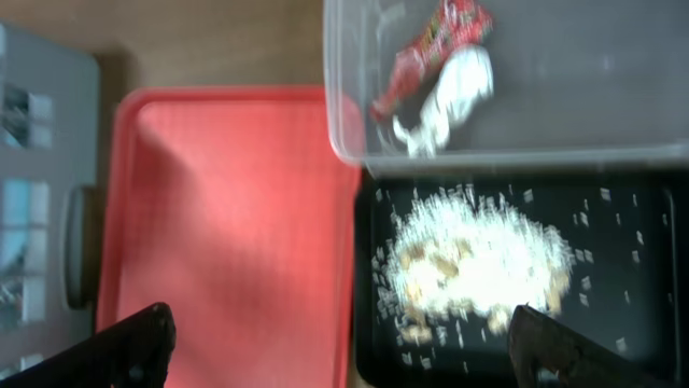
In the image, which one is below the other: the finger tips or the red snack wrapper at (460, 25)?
the finger tips
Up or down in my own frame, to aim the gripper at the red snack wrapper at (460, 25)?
up
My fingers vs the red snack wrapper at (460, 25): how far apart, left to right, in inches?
4.2 to the right
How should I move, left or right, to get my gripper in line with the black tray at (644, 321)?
right
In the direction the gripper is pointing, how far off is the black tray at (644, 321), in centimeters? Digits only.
14.5
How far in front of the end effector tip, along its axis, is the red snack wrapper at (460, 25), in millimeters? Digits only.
279
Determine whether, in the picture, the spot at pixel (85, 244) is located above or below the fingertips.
above
